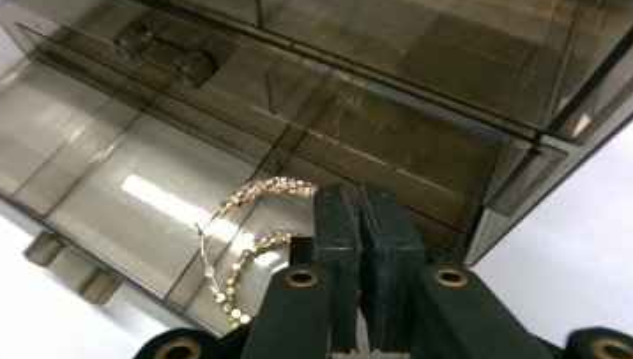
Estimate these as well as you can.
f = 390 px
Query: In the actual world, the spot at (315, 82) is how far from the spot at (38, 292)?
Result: About 12.5 cm, straight-line.
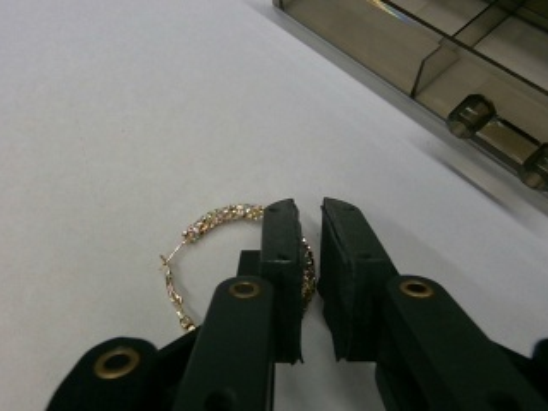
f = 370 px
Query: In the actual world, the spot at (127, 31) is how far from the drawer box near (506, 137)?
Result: About 15.8 cm, straight-line.
